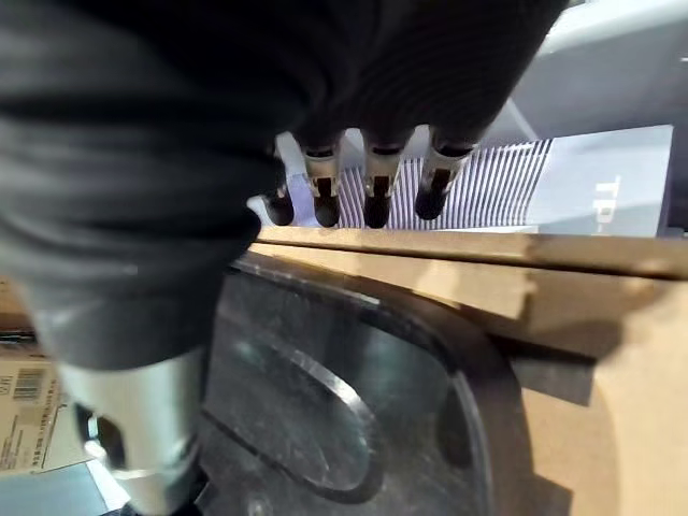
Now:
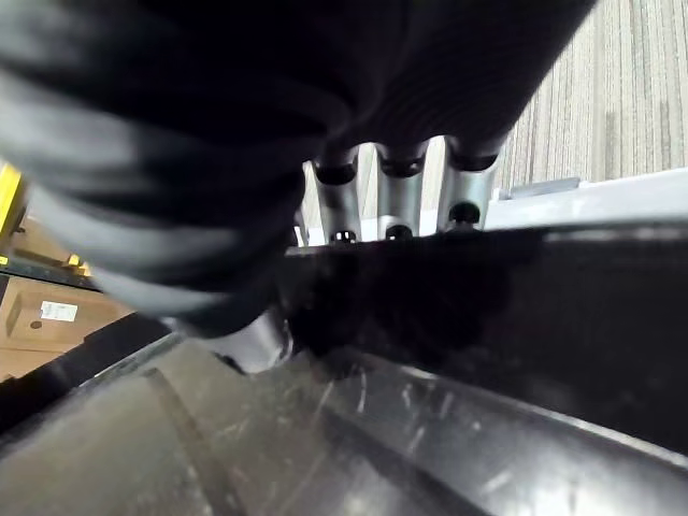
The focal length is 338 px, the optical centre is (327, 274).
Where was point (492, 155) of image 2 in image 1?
on the gripper
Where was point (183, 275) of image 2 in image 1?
on the gripper
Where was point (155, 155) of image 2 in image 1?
on the gripper
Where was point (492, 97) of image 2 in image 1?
on the gripper
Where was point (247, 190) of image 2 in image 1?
on the gripper
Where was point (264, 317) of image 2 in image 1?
on the gripper
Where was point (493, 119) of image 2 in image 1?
on the gripper
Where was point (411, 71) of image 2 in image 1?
on the gripper
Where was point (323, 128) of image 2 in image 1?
on the gripper
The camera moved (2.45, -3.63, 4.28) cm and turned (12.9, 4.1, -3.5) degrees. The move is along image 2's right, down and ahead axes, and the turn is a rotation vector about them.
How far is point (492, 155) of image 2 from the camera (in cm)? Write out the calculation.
In image 1: it moves with the camera, so can't triangulate
Depth by eye ≈ 11.3 cm
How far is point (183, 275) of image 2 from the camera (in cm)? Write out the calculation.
In image 1: it moves with the camera, so can't triangulate
Depth by eye ≈ 7.0 cm
